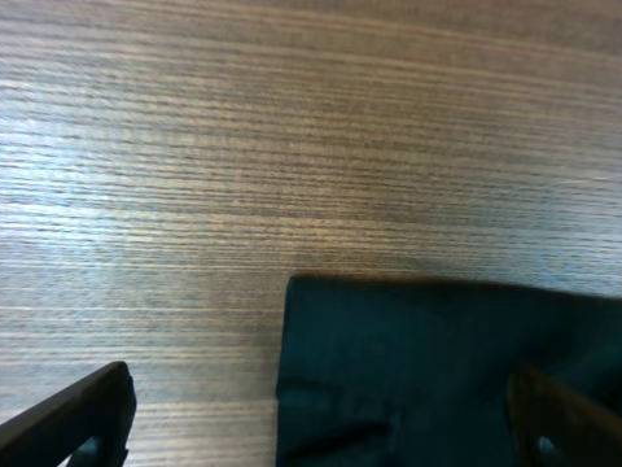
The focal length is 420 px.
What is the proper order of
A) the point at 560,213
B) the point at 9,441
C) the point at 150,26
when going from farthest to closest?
the point at 560,213 > the point at 150,26 > the point at 9,441

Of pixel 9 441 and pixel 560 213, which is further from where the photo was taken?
pixel 560 213

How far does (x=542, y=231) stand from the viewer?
16.7 cm

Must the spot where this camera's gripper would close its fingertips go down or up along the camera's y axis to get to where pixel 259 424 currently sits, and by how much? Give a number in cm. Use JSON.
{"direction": "down", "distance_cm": 3.8}

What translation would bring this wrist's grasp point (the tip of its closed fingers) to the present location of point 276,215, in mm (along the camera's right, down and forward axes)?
(-14, -40, 58)

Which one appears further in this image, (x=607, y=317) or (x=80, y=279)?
(x=607, y=317)

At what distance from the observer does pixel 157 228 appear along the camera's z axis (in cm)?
14.8

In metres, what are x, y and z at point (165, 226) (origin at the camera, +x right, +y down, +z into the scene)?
(-0.051, -0.003, 0.148)

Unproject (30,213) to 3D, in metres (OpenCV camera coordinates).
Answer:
(-0.094, -0.007, 0.142)

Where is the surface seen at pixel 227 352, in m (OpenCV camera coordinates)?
(-0.030, 0.043, 0.154)

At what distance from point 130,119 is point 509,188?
14.3 cm

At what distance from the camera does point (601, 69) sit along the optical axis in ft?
0.544

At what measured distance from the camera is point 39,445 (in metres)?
0.066

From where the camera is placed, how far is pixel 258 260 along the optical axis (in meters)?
0.153

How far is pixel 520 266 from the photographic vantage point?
16.7 centimetres

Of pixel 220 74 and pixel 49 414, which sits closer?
pixel 49 414

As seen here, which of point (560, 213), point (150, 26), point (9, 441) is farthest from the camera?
point (560, 213)

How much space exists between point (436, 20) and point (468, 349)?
0.418 feet

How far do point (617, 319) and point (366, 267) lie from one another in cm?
11.4

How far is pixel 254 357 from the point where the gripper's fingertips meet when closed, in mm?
65

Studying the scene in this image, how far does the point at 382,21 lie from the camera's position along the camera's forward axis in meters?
0.153

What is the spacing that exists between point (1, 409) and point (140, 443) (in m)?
0.047

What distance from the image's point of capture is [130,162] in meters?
0.145

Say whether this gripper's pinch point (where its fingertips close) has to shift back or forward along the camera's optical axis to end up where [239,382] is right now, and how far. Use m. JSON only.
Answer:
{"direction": "forward", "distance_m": 0.060}

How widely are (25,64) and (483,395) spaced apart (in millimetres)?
206

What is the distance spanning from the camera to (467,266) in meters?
0.164

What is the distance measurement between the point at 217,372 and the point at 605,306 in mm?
162
